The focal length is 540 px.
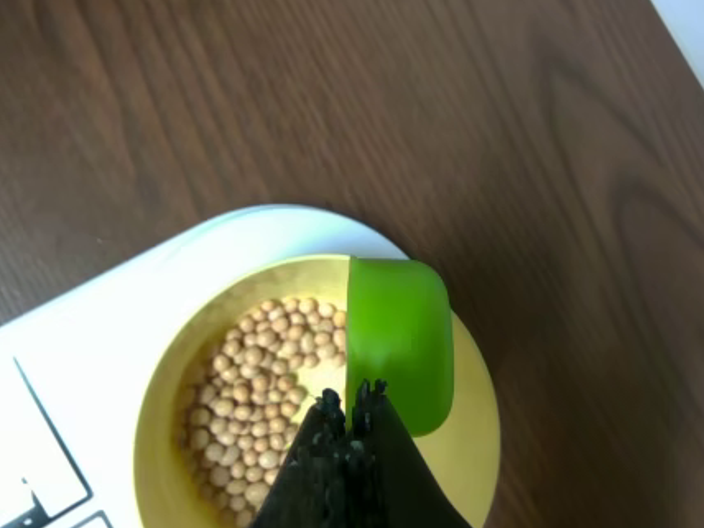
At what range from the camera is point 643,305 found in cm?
32.1

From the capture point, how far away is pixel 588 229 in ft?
1.04

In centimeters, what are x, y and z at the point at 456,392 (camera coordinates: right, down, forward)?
(3.7, 4.5, 19.1)

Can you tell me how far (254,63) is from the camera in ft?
0.87

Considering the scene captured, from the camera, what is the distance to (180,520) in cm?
17.0

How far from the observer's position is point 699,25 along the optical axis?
344mm

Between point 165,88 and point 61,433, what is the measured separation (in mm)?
158

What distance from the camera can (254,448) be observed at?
0.648 ft

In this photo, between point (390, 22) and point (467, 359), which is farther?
point (390, 22)

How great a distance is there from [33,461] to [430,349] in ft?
0.55

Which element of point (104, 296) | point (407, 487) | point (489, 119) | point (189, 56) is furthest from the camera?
point (489, 119)

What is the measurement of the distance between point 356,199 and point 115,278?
0.398 ft

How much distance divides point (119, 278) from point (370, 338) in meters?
0.14

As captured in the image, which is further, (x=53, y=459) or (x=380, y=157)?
(x=380, y=157)

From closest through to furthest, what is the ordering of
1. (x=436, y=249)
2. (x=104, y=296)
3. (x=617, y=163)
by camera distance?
1. (x=104, y=296)
2. (x=436, y=249)
3. (x=617, y=163)

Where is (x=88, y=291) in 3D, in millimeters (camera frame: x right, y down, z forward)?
(-104, 11, 206)

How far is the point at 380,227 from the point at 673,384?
0.20 meters

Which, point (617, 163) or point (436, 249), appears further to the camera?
point (617, 163)

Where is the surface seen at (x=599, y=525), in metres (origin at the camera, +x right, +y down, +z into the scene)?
(0.132, 0.140, 0.292)

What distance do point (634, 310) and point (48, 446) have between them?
30.8 cm

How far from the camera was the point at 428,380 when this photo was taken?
11.4 centimetres

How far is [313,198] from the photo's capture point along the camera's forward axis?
0.872ft

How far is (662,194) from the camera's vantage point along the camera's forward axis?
0.34 m
